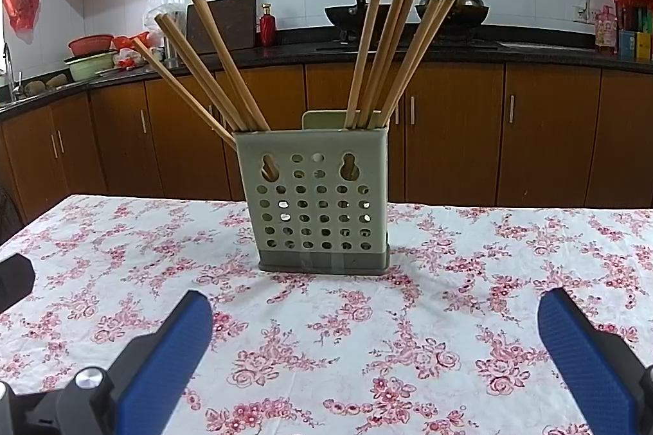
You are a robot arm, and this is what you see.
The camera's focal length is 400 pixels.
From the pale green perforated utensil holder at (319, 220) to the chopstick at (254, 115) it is 4.3 inches.
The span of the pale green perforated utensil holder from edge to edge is 5.1 inches.
